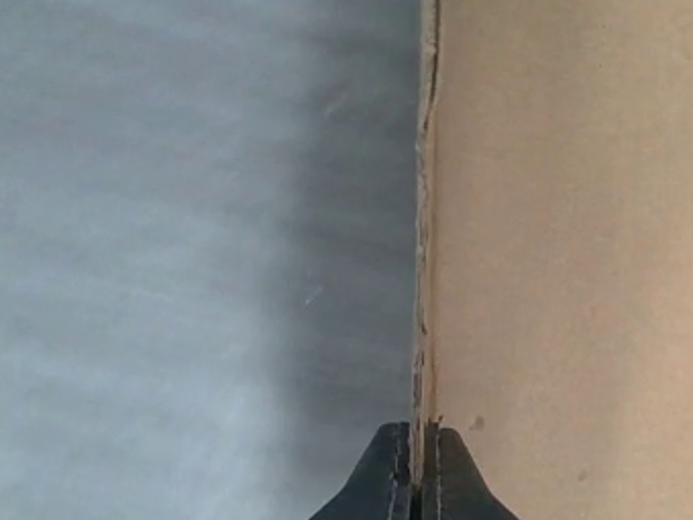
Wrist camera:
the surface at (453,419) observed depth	0.17m
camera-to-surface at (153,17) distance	0.17m
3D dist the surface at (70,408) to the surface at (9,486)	0.02m
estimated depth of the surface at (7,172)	0.17m
